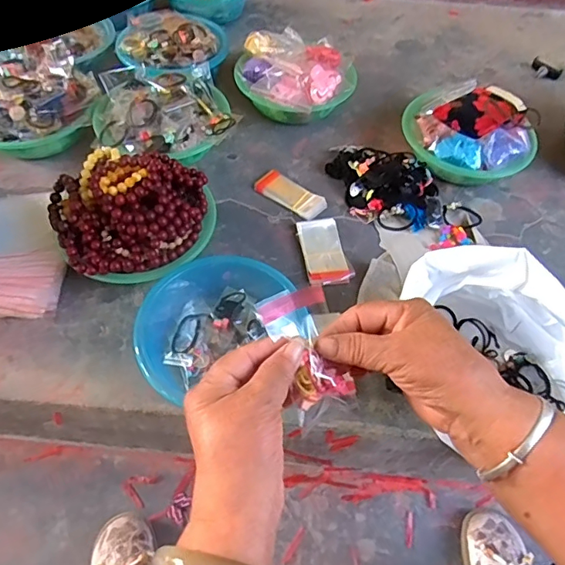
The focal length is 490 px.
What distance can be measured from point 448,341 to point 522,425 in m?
0.06

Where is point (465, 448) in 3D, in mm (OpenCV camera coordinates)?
(118, 107, 315)

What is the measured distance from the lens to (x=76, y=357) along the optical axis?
695 mm

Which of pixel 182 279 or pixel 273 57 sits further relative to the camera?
pixel 273 57

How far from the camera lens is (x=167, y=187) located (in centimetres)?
71.5

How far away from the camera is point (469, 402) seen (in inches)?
11.61

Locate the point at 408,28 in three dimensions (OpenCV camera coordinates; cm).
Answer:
(32.9, -66.1, 127.1)

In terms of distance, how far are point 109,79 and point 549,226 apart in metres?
0.85

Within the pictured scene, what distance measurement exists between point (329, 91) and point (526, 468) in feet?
2.65

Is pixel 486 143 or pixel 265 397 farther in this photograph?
pixel 486 143

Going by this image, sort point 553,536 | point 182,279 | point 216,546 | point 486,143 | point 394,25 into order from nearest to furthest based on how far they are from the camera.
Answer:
point 216,546 → point 553,536 → point 182,279 → point 486,143 → point 394,25

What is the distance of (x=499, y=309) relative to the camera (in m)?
0.72

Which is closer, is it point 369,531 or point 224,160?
point 369,531

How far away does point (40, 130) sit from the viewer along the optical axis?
0.85m

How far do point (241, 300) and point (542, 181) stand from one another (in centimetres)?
65.4

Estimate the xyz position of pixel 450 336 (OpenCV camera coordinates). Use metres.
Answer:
(0.107, 0.034, 0.311)

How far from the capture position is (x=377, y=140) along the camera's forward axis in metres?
1.00

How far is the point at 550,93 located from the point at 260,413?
121.8cm

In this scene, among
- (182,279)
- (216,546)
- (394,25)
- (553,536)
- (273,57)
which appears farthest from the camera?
(394,25)

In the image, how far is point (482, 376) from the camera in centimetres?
30.1

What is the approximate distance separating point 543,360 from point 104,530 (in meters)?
0.68

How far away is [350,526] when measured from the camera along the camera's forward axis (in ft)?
2.47

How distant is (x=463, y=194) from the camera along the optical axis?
36.10 inches
